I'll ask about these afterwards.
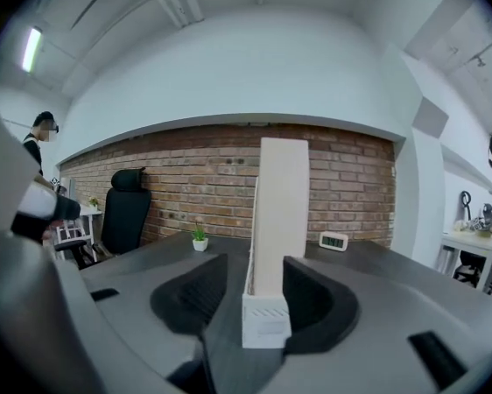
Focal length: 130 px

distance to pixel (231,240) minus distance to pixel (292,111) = 146 millimetres
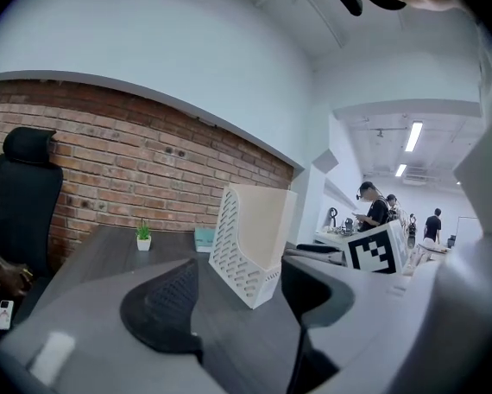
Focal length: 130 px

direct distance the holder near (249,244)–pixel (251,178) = 699 millimetres
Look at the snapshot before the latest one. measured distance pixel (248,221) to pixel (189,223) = 372 millimetres
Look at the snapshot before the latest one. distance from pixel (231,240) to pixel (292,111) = 738 millimetres
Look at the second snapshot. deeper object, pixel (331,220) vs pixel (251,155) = pixel (331,220)
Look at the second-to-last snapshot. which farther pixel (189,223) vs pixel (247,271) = pixel (189,223)
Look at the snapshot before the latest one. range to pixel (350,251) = 517 millimetres
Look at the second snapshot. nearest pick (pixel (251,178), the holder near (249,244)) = the holder near (249,244)
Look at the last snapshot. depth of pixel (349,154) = 2449 millimetres
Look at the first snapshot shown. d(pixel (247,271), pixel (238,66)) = 1069 millimetres
